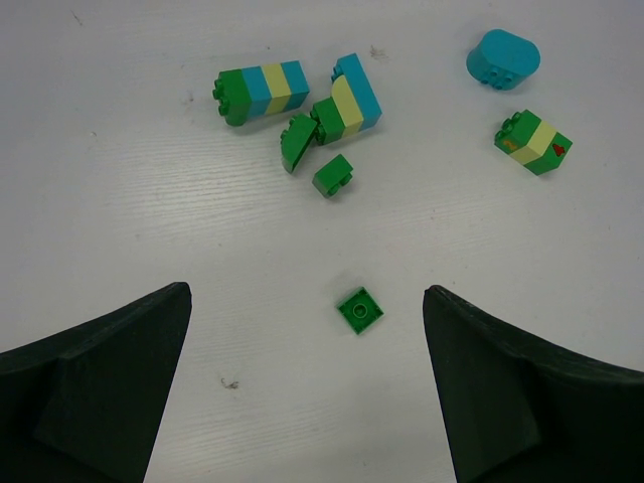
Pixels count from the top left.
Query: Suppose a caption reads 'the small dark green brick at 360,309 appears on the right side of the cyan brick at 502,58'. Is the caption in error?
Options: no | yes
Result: yes
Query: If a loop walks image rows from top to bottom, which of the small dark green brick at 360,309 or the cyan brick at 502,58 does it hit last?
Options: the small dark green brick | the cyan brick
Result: the small dark green brick
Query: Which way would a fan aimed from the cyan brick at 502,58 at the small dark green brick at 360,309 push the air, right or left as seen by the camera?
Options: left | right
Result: left
